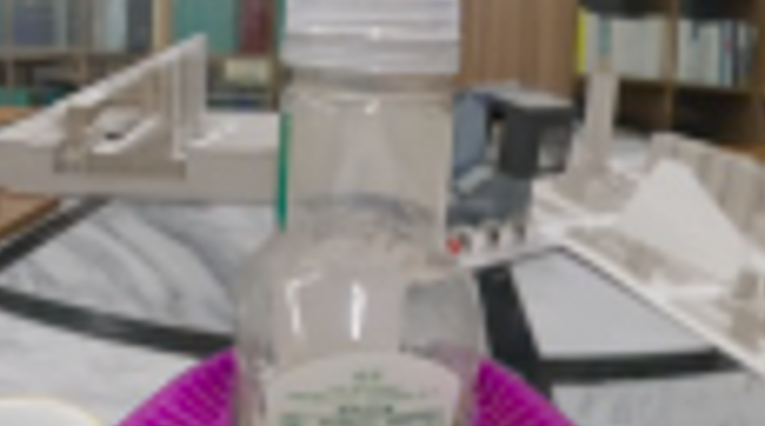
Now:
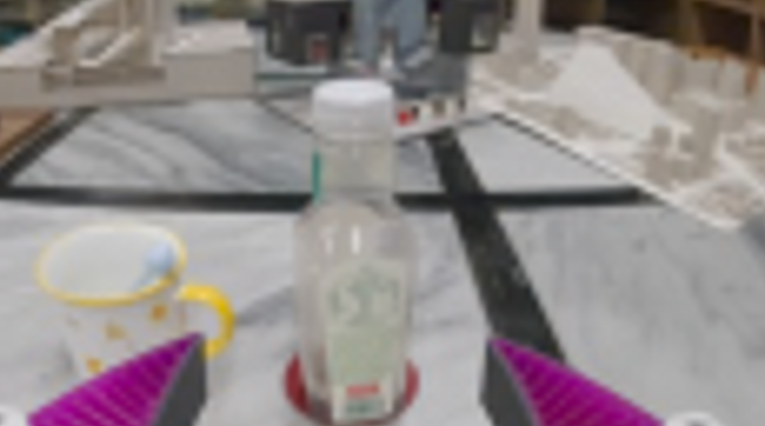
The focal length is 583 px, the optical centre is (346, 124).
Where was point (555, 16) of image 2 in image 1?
[626, 115]
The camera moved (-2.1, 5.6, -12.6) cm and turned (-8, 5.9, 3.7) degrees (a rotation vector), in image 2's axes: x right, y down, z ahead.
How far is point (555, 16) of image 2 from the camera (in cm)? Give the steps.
Same point in image 1: (626, 115)
Lens distortion: too large to triangulate
Depth by eye ~ 262.1 cm
